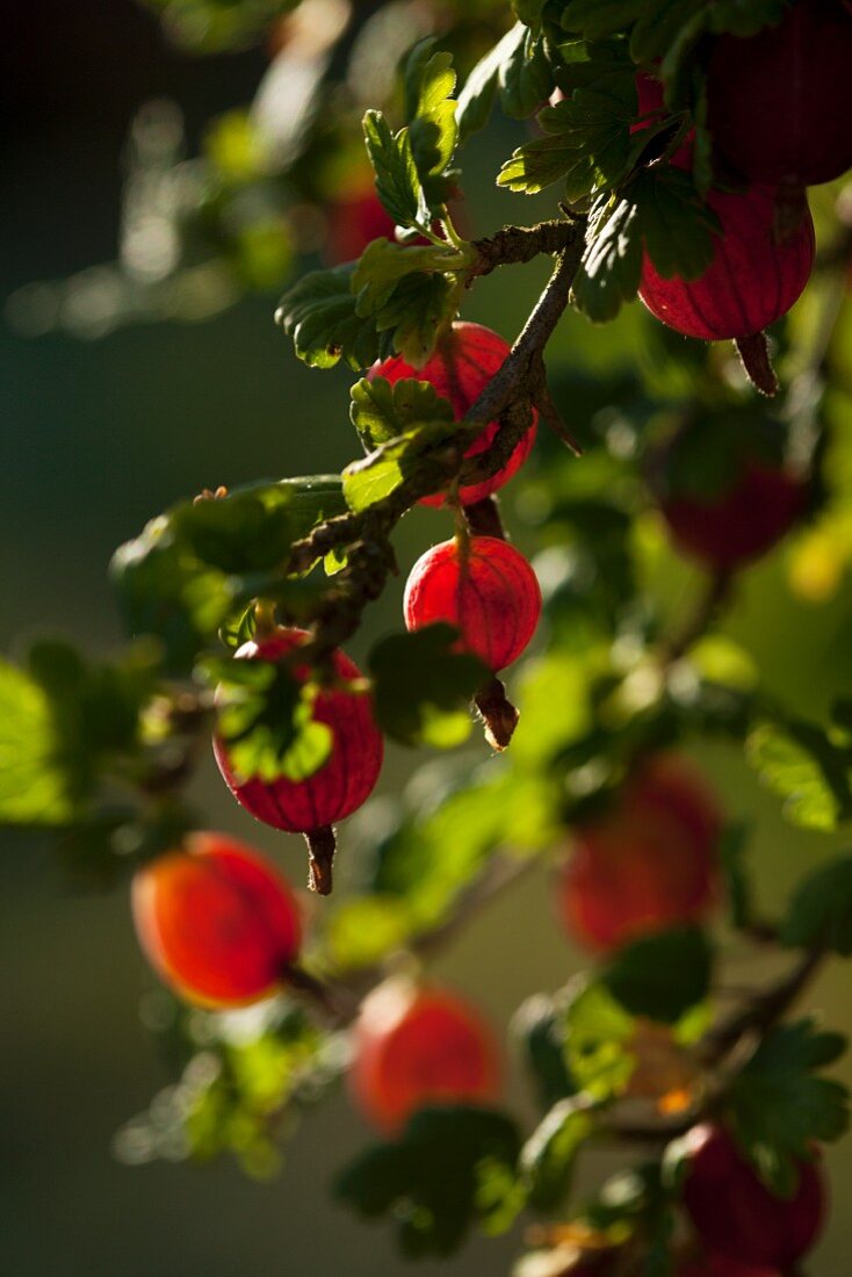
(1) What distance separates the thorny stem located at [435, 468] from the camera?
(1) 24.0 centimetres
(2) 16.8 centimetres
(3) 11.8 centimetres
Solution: 1
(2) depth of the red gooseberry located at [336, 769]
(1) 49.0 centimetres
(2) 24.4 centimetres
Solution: 2
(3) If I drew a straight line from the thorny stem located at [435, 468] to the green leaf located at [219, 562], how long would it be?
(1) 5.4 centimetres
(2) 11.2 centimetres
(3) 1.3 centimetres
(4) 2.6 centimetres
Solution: 4
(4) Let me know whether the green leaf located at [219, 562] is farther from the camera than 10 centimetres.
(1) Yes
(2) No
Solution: 1
